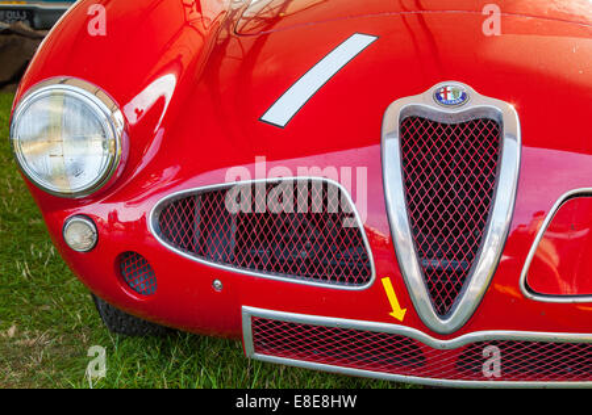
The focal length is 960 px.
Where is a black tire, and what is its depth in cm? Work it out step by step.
Location: (126, 322)
Opposite edges: (96, 309), (169, 334)
Apparent size = sqrt((169 - 96)**2 + (334 - 309)**2) = 77 px
Actual size ~ 15.4 cm
Distance from the camera = focal length * actual size / apparent size = 960 * 15.4 / 77 = 192.0 cm
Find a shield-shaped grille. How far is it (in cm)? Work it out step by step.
Location: (447, 197)
Opposite edges: (442, 315), (450, 124)
Apparent size = sqrt((450 - 442)**2 + (315 - 124)**2) = 191 px
Actual size ~ 30.9 cm
Distance from the camera = focal length * actual size / apparent size = 960 * 30.9 / 191 = 155.3 cm
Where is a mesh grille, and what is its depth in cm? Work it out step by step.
Location: (271, 230)
Opposite edges: (158, 217), (363, 243)
Apparent size = sqrt((363 - 158)**2 + (243 - 217)**2) = 207 px
Actual size ~ 34.3 cm
Distance from the camera = focal length * actual size / apparent size = 960 * 34.3 / 207 = 159.1 cm
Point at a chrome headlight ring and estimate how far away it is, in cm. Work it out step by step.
Location: (58, 137)
Opposite edges: (54, 78), (83, 196)
Apparent size = sqrt((83 - 54)**2 + (196 - 78)**2) = 122 px
Actual size ~ 20.9 cm
Distance from the camera = focal length * actual size / apparent size = 960 * 20.9 / 122 = 164.5 cm
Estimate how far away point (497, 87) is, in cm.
160.2
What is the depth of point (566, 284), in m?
1.488
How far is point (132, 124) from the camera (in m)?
1.678
